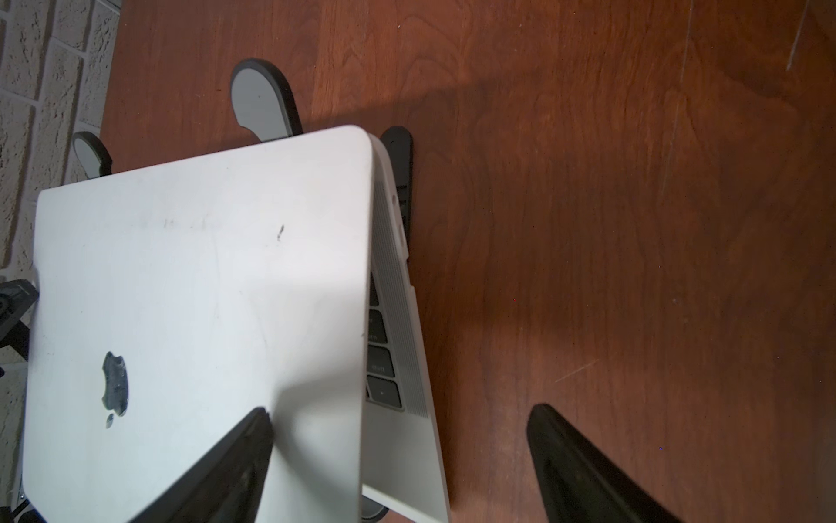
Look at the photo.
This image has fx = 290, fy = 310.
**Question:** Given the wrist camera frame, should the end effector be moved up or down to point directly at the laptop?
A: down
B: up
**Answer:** B

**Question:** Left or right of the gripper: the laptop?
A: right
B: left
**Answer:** B

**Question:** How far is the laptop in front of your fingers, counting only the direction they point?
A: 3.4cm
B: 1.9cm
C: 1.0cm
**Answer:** A

